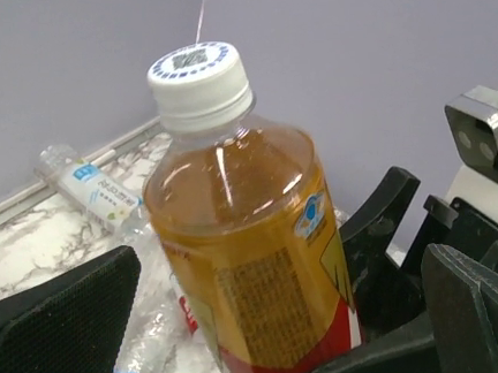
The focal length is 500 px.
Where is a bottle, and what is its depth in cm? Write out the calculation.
Pixel: (254, 258)
Edges: (170, 267), (334, 212)
Apparent span = sqrt((334 - 170)^2 + (267 - 212)^2) = 173 px
Real span: about 6.2 cm
Depth = focal length * real span / apparent span = 500 * 6.2 / 173 = 17.9 cm
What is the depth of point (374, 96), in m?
0.795
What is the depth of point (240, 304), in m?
0.178
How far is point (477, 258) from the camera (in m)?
0.231
